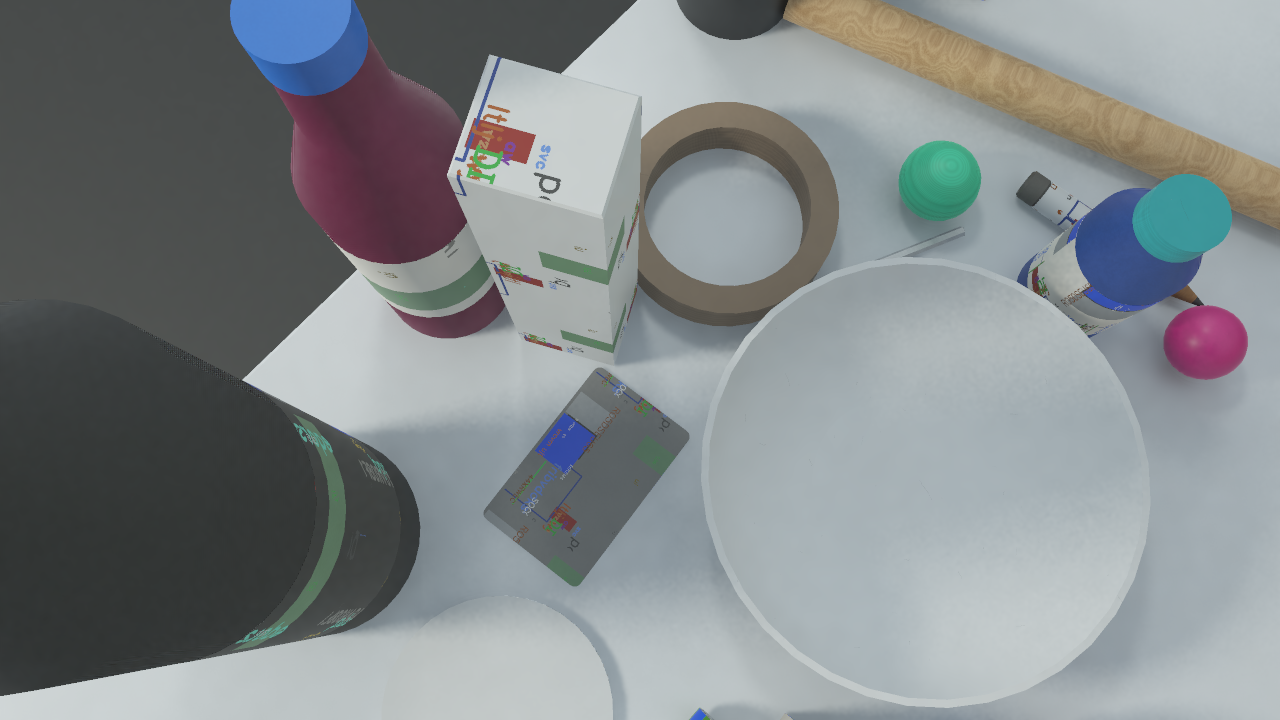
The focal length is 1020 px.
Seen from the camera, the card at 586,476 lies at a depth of four hundred sixty-one millimetres.
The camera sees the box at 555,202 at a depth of two hundred seventy-nine millimetres.
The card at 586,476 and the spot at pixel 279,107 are eight hundred sixty-three millimetres apart.
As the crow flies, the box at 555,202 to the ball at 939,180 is two hundred thirty-nine millimetres.
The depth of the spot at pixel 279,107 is one thousand one hundred fifty-seven millimetres.
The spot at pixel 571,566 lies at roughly four hundred fifty-three millimetres from the camera.
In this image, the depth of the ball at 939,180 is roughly four hundred fifty-six millimetres.
